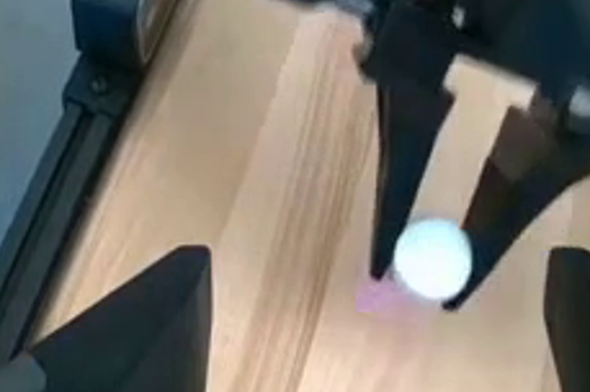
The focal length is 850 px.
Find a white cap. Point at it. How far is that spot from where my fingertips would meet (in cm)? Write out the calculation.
Where the fingertips would meet: at (368, 303), depth ≈ 10.9 cm
White cap: at (434, 246), depth ≈ 27.3 cm
Ahead = object depth - fingertip depth = 27.3 - 10.9 = 16.4 cm
Right of the fingertips ≈ 3.7 cm
Down from the fingertips ≈ 1.0 cm
Distance = √(ahead² + right² + down²) = √(16.4² + 3.7² + 1.0²) = 16.8 cm
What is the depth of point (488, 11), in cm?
24.2
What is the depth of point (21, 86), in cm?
116.1
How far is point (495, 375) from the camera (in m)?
0.333
